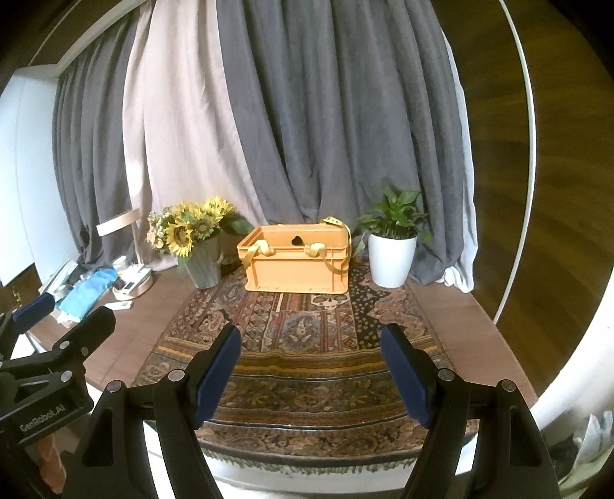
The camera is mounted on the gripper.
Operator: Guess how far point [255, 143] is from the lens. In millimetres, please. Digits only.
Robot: 643
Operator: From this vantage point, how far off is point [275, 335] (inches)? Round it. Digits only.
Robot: 20
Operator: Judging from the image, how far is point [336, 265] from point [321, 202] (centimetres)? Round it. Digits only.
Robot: 25
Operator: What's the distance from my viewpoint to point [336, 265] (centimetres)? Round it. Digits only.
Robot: 60
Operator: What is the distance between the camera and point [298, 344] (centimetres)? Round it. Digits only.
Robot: 49
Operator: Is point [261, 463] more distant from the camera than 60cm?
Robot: no
